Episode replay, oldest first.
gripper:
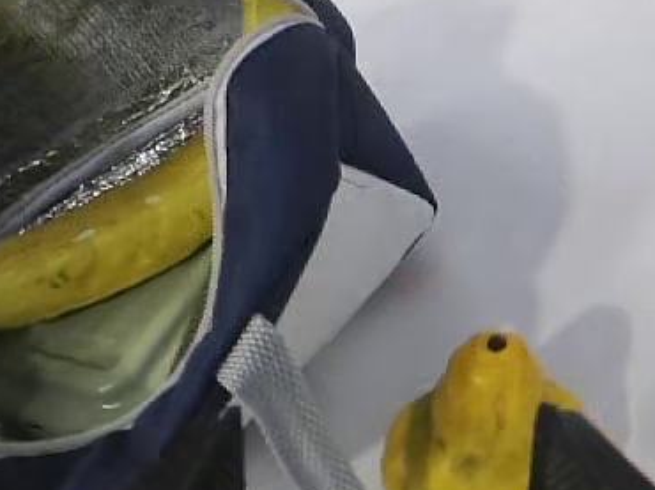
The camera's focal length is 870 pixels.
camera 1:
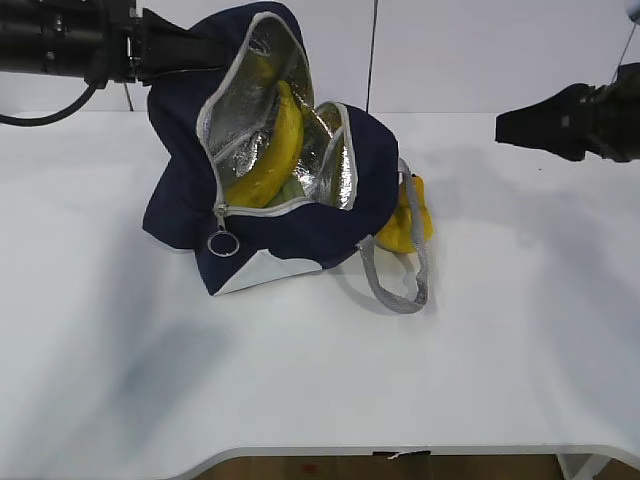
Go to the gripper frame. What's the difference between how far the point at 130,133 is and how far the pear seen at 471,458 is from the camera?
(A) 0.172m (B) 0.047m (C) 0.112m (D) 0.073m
A

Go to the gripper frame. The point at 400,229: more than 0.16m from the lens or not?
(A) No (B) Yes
B

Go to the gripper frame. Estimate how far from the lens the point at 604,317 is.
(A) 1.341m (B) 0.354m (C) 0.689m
B

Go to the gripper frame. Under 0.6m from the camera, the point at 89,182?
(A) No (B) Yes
B

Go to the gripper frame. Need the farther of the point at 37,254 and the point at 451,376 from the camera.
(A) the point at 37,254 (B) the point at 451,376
A

